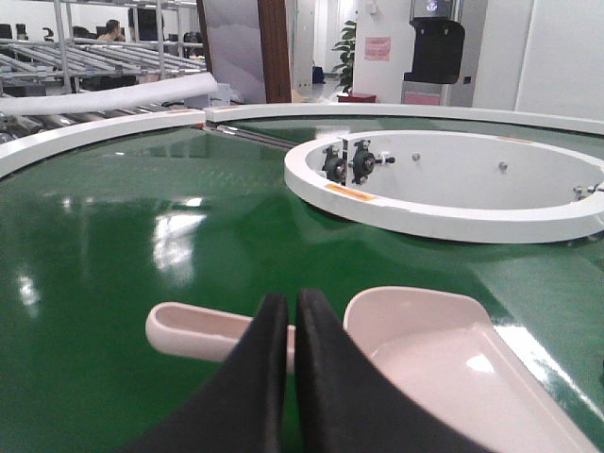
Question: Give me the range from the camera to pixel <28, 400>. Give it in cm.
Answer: around 33.0 centimeters

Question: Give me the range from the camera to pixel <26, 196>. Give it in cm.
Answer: around 72.9 centimeters

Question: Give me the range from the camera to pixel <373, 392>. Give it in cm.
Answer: around 7.2 centimeters

